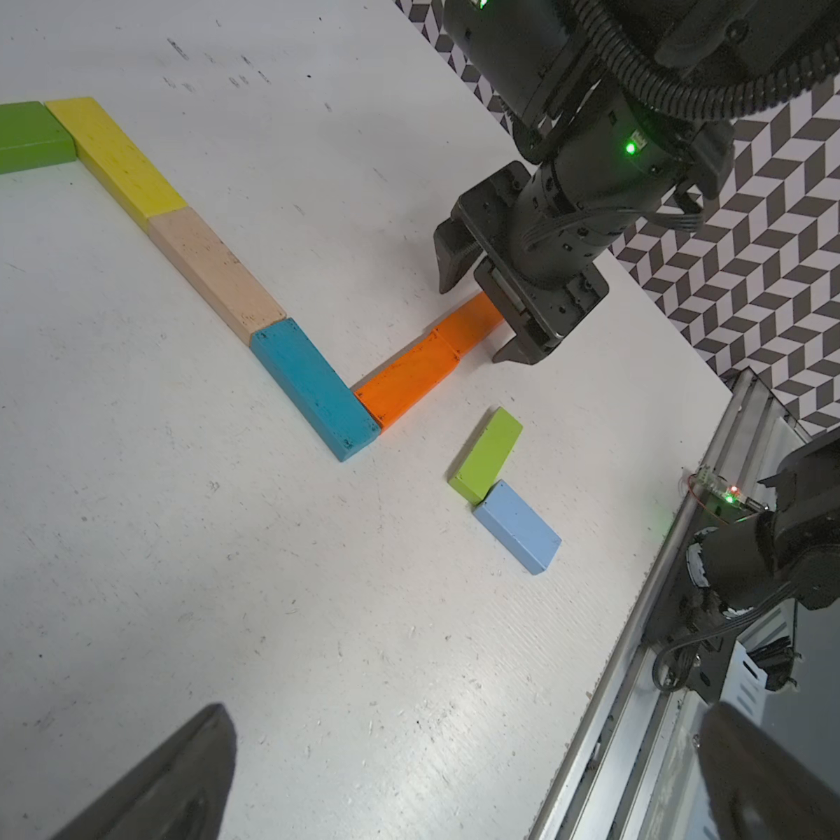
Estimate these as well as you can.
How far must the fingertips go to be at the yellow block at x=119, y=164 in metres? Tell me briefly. I estimate 0.35 m.
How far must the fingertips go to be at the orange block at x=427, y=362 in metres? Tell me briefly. I estimate 0.27 m.
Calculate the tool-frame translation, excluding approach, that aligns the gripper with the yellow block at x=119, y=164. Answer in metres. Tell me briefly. It's 0.20 m left and 0.10 m up.
